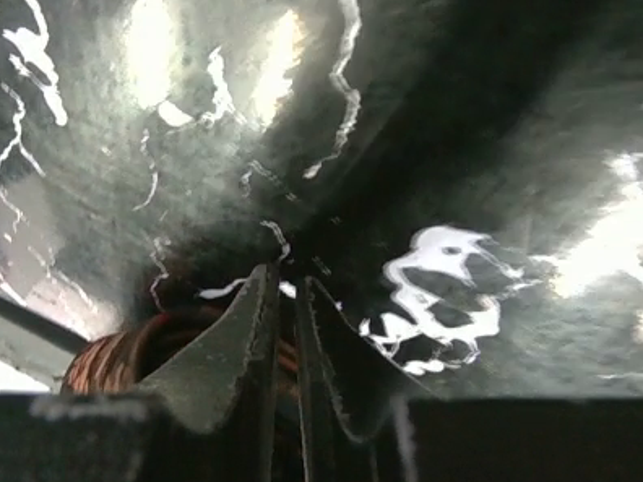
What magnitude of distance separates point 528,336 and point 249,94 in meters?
0.07

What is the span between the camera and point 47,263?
0.22m

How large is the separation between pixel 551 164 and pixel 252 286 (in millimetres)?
66

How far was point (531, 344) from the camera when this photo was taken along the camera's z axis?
131 mm

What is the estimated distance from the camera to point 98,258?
0.20m

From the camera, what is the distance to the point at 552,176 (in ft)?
0.30

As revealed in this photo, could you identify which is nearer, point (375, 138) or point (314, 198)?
point (375, 138)

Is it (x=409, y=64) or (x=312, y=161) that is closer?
(x=409, y=64)

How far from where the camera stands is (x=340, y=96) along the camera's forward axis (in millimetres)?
95

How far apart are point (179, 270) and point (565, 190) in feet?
0.37

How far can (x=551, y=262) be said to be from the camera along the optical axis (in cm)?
10.7

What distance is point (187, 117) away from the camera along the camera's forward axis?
0.378ft

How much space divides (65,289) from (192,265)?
9.5 centimetres

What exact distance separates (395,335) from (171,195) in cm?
6.2

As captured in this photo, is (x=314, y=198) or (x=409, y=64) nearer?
(x=409, y=64)

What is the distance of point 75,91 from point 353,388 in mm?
82

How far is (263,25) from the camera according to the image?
0.291 ft

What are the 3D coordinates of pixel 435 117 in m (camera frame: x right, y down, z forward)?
(0.016, -0.018, 0.091)

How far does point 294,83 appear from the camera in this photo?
9.6 cm

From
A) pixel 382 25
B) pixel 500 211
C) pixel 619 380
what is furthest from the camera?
pixel 619 380

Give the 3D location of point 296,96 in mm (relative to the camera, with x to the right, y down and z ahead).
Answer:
(-4, -23, 99)

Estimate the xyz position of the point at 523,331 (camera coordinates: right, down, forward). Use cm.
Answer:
(4.0, 1.8, 12.8)

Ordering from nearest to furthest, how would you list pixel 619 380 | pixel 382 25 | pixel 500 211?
pixel 382 25, pixel 500 211, pixel 619 380
